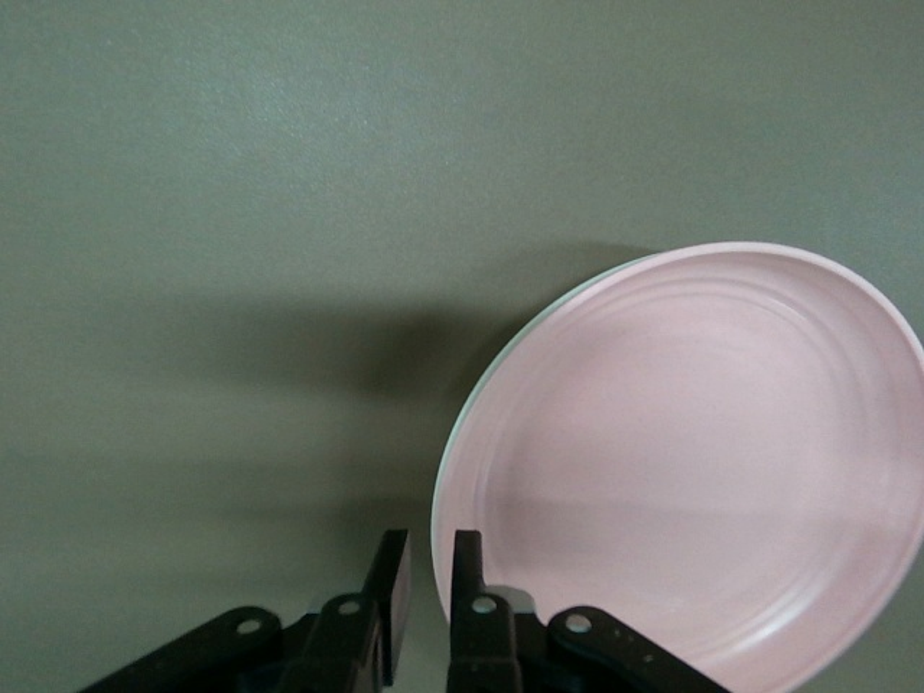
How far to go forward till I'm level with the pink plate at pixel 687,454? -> 0.07 m more.
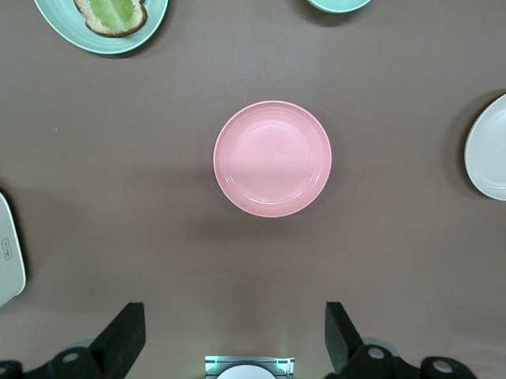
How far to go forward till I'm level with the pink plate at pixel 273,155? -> 0.38 m more.
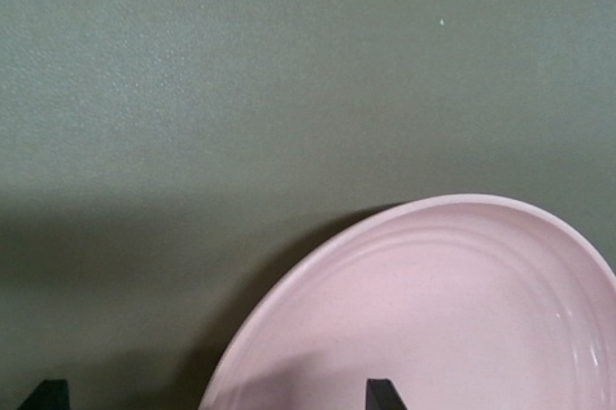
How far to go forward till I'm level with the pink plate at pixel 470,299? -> 0.04 m more.
